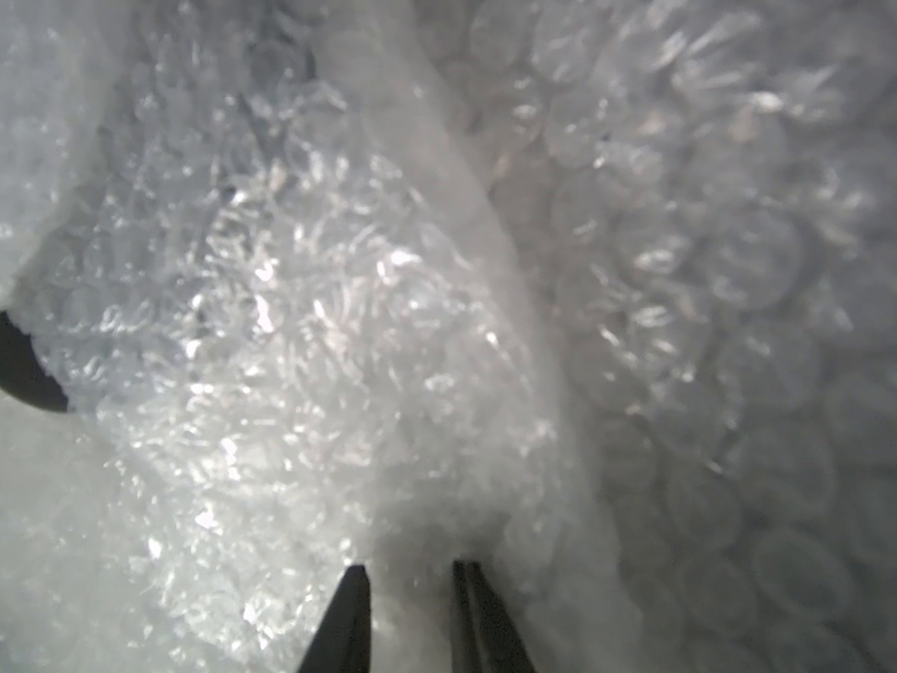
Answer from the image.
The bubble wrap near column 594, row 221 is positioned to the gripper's right.
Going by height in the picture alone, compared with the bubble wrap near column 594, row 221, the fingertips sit lower.
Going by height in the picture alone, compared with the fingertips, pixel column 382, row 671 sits lower.
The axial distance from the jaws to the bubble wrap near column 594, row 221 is 6 millimetres.
